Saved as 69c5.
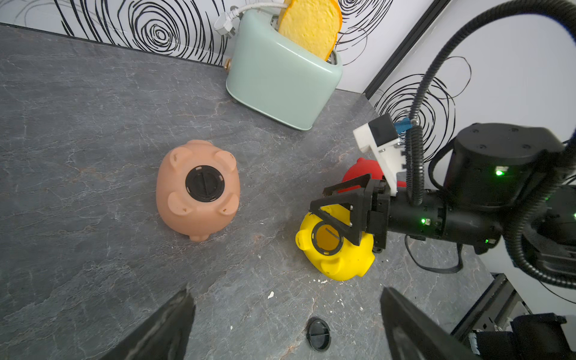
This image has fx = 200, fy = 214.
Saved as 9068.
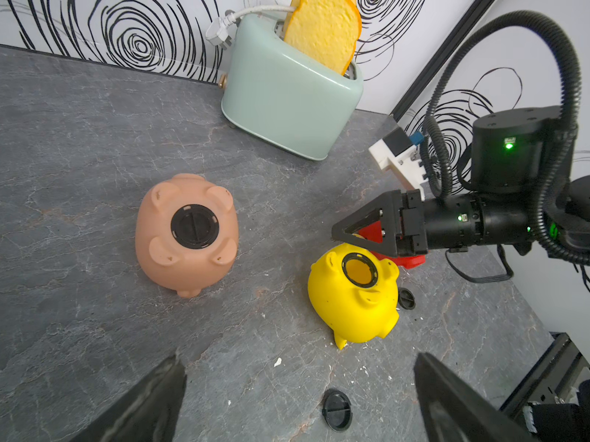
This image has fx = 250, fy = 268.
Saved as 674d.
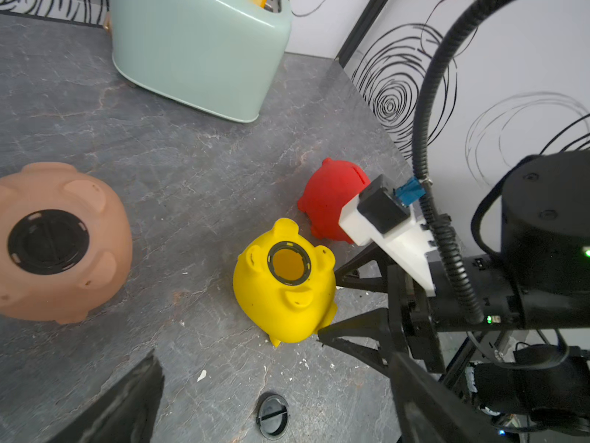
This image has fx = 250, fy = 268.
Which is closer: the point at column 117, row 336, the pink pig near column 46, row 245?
the pink pig near column 46, row 245
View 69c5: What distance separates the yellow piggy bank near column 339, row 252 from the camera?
11.1 inches
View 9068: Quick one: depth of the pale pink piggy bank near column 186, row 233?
9.4 inches
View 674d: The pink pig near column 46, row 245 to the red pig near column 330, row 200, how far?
11.7 inches
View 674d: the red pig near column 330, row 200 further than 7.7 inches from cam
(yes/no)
yes
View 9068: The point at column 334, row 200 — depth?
19.4 inches
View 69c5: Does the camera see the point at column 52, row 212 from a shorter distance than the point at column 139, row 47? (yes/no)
yes
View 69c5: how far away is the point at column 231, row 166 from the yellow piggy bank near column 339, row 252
7.3 inches
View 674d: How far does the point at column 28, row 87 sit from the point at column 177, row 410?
15.8 inches
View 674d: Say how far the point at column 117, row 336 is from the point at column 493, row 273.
13.1 inches
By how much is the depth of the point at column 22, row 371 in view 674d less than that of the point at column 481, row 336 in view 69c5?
8.0 inches
